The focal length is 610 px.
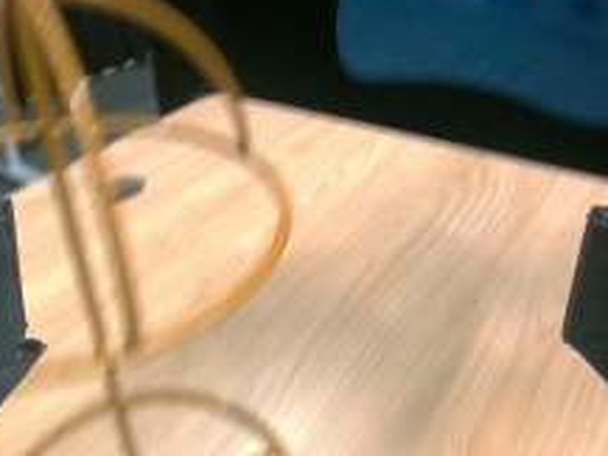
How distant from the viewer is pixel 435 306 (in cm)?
43.8

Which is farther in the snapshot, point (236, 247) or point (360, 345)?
point (236, 247)

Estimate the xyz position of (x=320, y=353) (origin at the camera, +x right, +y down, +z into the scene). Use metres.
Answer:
(0.009, 0.081, 0.398)

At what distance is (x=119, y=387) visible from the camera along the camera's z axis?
0.366 meters

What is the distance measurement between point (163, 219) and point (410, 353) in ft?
0.821

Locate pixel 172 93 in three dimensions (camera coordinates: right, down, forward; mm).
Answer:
(-388, -394, 1740)

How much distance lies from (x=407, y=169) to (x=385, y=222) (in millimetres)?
104

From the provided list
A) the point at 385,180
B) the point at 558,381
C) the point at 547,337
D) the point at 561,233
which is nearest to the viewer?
the point at 558,381

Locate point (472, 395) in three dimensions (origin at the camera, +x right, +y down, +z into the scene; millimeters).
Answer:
(97, 98, 371)

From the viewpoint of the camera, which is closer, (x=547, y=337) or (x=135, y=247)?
(x=547, y=337)

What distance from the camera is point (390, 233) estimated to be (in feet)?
1.701

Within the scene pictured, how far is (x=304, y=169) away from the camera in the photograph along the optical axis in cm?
61.6

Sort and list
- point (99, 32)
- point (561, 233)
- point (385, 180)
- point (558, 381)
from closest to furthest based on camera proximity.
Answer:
1. point (558, 381)
2. point (561, 233)
3. point (385, 180)
4. point (99, 32)

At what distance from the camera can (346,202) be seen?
0.559 m

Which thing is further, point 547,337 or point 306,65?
point 306,65

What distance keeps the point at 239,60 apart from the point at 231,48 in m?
0.039

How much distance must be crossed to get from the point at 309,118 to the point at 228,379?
418 millimetres

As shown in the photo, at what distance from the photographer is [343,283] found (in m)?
0.459

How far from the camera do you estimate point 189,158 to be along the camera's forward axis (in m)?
0.637

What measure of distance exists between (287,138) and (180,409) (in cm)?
38.6

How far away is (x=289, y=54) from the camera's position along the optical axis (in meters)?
1.638

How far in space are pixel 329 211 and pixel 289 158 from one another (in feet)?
0.371

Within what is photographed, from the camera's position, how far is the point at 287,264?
18.85 inches
